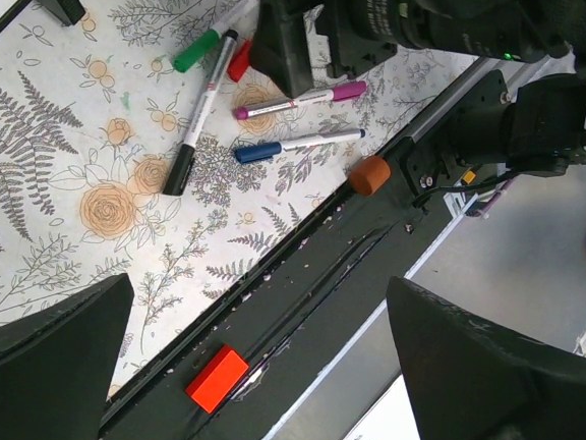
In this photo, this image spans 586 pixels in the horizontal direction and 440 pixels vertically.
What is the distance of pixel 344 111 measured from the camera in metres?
0.428

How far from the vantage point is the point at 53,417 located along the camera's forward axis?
9.0 centimetres

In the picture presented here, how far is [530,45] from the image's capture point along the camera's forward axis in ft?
0.686

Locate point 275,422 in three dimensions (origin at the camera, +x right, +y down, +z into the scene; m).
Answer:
(-0.017, 0.190, 0.406)

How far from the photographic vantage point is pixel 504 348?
0.088 metres

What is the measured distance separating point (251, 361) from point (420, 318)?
0.294 m

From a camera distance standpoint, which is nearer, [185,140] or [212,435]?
[185,140]

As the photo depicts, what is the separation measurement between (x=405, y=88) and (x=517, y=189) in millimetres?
246

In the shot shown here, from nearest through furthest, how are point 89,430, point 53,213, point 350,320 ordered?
point 89,430 → point 53,213 → point 350,320

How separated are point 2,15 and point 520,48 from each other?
0.280 metres

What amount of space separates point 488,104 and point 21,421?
56.7 centimetres

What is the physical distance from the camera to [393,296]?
14.9cm

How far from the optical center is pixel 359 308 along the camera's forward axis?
0.456 m

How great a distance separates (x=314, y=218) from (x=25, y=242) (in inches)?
9.65

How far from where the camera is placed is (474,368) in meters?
0.090

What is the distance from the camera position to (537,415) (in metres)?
0.069

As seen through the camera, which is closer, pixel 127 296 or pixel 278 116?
pixel 127 296

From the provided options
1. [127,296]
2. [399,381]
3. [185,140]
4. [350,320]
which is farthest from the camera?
[399,381]

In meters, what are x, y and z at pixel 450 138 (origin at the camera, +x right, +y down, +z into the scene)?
(0.173, -0.090, 0.498)

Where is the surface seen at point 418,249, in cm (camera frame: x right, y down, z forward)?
(14.0, 3.3, 50.0)

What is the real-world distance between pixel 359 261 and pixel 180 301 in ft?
0.628

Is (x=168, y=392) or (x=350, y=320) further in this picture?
(x=350, y=320)

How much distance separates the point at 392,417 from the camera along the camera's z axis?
49.4cm
